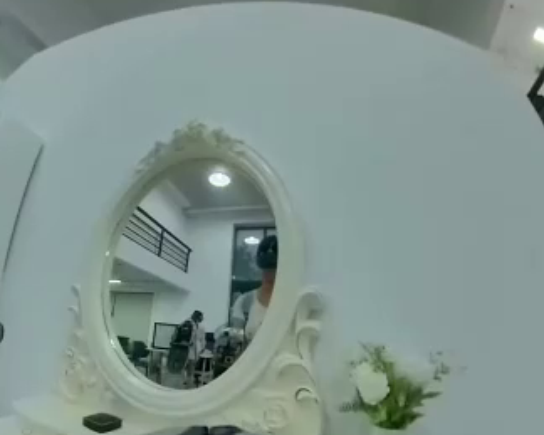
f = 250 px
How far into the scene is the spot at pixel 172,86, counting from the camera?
Around 84.4 centimeters.
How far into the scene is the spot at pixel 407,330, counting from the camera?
Around 42.1 centimeters.
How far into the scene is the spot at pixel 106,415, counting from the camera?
Around 34.7 centimeters.
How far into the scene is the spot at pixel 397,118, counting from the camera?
Around 65.0 centimeters.
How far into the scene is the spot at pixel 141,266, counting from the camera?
Around 58.3 centimeters.
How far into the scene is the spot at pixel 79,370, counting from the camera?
Around 41.4 centimeters.
